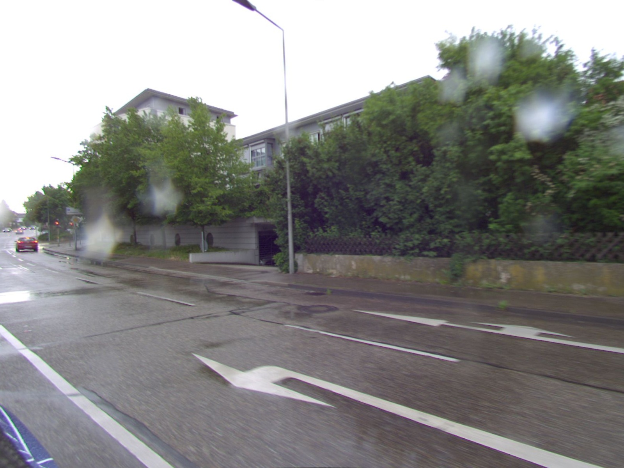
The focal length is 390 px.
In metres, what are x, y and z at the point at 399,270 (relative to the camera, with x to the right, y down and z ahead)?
(2.48, 0.98, 10.90)

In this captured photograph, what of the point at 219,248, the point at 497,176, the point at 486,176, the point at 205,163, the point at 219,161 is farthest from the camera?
the point at 219,248

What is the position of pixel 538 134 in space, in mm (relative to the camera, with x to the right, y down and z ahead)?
(4769, -2041, 8081)

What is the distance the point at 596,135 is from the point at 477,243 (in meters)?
3.27

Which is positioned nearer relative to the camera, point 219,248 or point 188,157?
point 188,157

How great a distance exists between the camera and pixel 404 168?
38.0 feet

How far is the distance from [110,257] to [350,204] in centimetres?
2258

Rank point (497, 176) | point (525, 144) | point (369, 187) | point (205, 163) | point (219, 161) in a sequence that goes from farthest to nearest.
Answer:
point (219, 161) → point (205, 163) → point (369, 187) → point (497, 176) → point (525, 144)

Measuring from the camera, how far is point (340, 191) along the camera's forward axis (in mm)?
12521

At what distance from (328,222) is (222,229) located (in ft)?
38.7

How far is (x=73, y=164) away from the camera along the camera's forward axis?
34139mm

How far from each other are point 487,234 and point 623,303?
3.23 m

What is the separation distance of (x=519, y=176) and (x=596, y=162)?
5.64 ft

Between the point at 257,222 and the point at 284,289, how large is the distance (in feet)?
33.8

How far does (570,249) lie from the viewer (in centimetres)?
814

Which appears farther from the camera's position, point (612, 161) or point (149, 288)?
point (149, 288)

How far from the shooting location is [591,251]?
7.89 m

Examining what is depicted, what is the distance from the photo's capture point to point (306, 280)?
1192 cm

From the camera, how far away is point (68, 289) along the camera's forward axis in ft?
39.6

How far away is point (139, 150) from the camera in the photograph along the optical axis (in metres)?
22.5

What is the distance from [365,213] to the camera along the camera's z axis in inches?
503

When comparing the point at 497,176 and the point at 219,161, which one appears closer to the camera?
the point at 497,176

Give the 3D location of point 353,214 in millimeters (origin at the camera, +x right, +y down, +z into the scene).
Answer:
(1331, -593, 12283)
